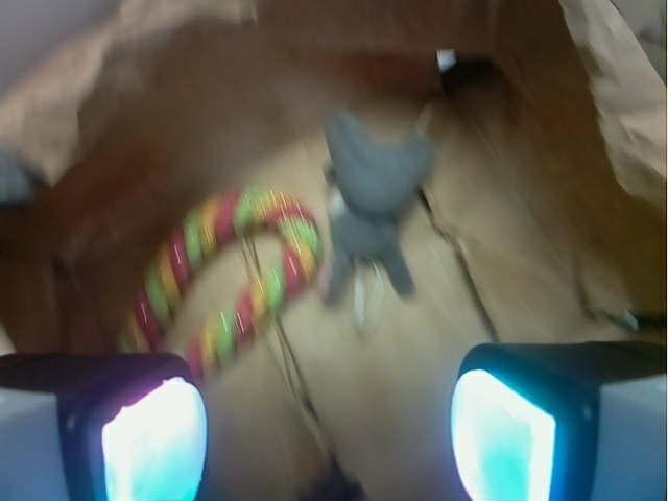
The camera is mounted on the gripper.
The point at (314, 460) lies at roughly 6.4 inches from the camera.
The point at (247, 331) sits 6.6 inches from the camera.
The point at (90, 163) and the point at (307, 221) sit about 4.1 inches from each other.
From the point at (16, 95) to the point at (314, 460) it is 7.3 inches.
